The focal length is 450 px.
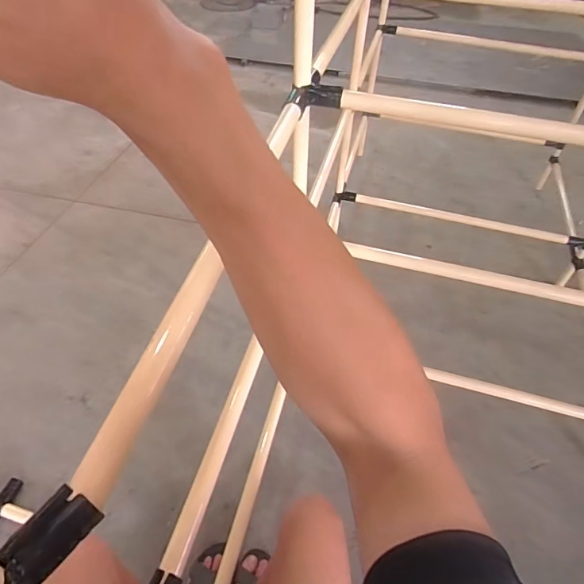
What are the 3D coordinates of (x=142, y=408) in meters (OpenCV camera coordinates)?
(-0.112, 0.087, 0.334)

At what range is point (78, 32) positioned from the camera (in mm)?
142

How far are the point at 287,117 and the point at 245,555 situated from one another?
92.9cm

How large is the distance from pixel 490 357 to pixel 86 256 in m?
1.42

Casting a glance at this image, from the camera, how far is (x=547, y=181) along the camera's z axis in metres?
1.82

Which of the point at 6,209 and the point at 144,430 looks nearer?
the point at 144,430

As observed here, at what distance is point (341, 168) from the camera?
1.50 m

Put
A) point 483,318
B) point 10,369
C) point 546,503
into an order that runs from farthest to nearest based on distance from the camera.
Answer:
1. point 483,318
2. point 10,369
3. point 546,503

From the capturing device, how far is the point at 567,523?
1.15m

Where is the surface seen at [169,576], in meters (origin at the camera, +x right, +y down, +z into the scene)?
(-0.139, 0.324, 0.508)

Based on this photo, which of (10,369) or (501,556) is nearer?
(501,556)

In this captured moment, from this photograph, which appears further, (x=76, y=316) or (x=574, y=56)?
(x=574, y=56)

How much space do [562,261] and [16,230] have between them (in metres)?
1.97

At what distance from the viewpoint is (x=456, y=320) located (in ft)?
4.62

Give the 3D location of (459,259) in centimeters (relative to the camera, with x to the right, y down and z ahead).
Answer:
(62.6, -12.0, 167.5)

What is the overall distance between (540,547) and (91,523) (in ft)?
3.56

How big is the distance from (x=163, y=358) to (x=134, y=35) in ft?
0.85

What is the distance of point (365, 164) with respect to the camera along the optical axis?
6.863ft

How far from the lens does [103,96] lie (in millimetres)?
160

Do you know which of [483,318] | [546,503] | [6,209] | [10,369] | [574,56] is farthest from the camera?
[6,209]

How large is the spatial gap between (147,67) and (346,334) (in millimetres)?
144

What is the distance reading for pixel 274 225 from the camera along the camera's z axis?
203mm

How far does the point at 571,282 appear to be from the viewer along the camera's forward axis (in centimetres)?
151.0
